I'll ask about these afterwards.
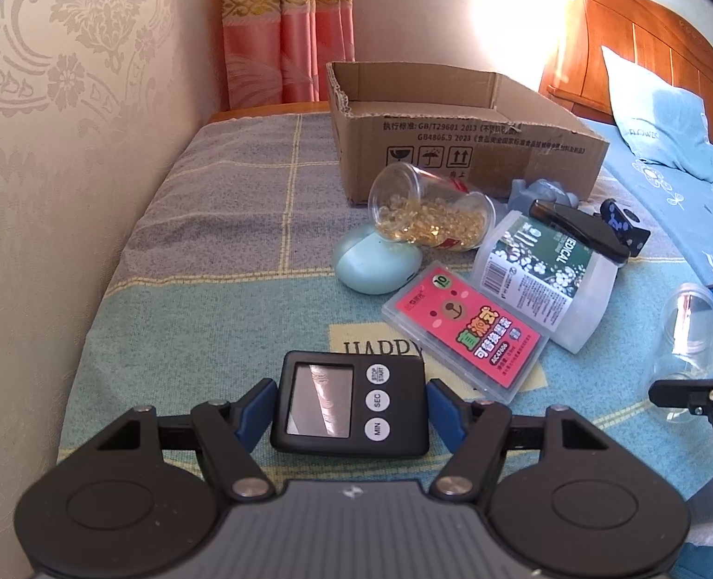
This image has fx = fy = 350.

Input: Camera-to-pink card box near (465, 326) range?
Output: About 18.3 cm.
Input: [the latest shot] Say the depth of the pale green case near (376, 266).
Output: About 19.8 cm.
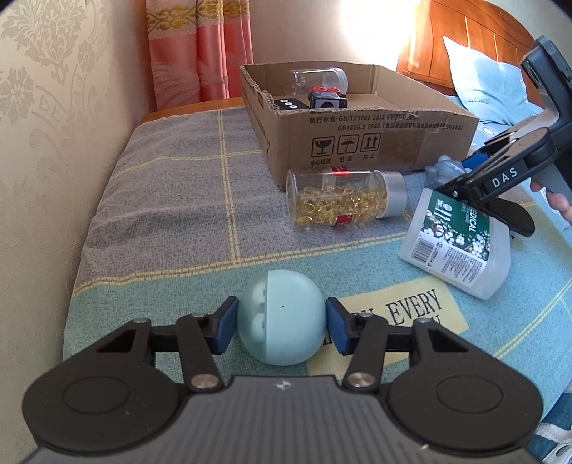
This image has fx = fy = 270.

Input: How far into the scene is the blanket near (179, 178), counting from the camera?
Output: About 24.3 cm.
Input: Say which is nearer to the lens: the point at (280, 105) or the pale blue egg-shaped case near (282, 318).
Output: The pale blue egg-shaped case near (282, 318).
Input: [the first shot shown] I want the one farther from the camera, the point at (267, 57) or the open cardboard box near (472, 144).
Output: The point at (267, 57).
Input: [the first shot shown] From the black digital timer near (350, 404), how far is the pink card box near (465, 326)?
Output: About 8.1 cm.
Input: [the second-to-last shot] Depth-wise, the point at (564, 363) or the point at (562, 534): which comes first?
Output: The point at (562, 534).
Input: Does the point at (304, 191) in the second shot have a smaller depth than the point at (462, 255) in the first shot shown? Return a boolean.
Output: True
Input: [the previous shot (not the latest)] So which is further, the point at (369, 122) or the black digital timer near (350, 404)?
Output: The point at (369, 122).
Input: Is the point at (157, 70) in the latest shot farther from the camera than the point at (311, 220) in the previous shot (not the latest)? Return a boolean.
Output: True
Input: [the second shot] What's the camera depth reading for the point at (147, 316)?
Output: About 15.5 cm.
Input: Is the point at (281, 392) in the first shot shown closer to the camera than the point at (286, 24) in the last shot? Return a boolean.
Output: True
